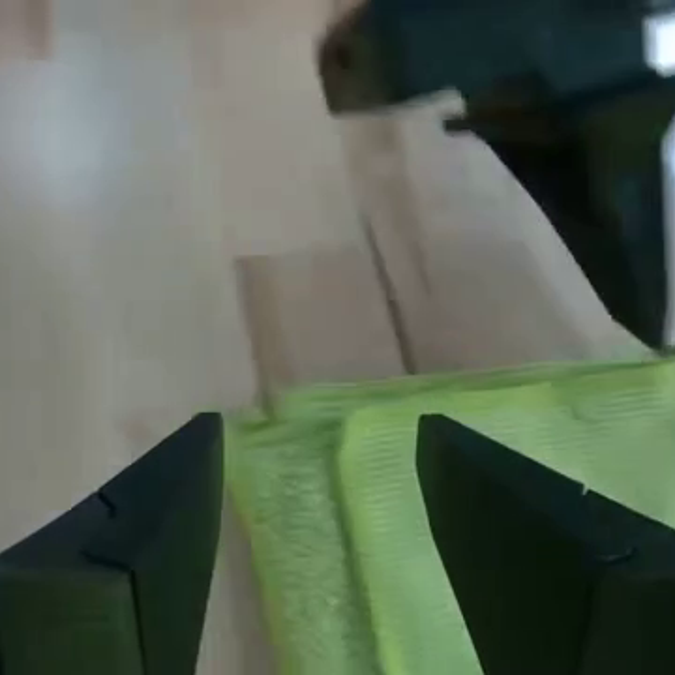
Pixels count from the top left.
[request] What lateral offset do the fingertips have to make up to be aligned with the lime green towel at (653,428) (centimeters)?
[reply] right 9.8 centimetres
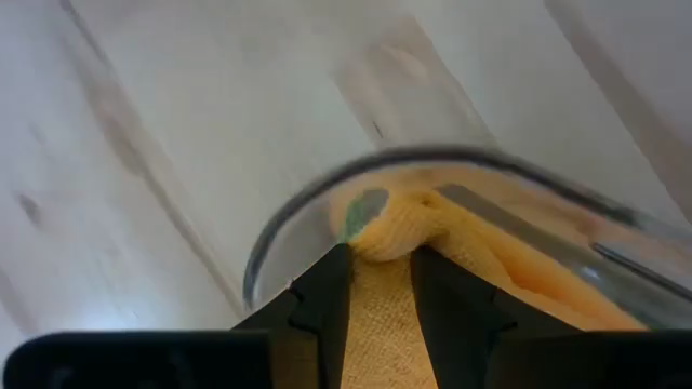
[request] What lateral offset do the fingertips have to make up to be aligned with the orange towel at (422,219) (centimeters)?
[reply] right 1.1 centimetres
